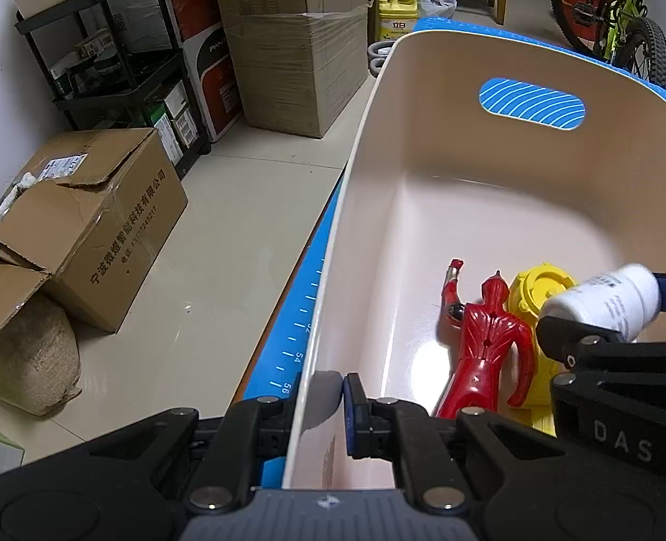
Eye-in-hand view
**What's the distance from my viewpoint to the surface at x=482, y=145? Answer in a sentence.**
The estimated depth of the surface at x=482, y=145 from the camera is 27.4 centimetres.

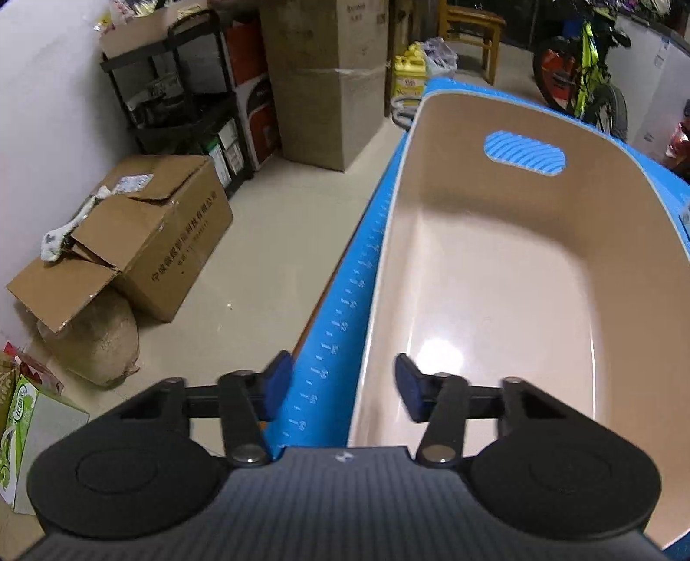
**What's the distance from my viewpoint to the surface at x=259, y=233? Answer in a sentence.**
The estimated depth of the surface at x=259, y=233 from the camera is 90.9 centimetres.

